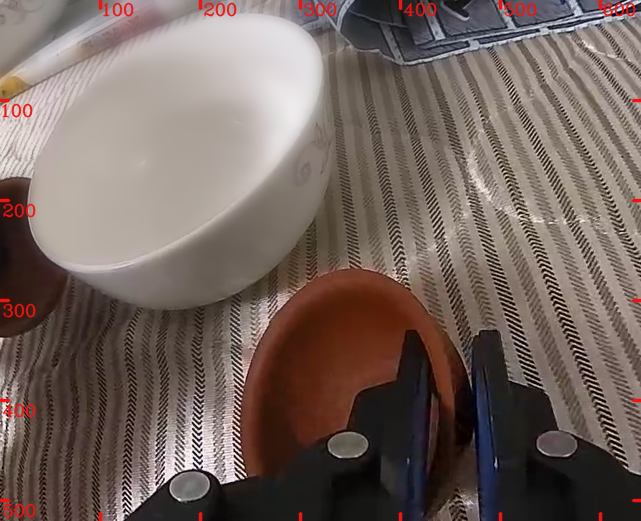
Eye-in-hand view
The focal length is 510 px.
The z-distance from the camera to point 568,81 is 203 mm.
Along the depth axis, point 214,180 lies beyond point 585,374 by 73 mm.
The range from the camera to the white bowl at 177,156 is 217 mm.
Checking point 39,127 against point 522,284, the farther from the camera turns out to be point 39,127.
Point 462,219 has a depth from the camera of 182 mm.
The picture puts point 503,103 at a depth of 207 mm.
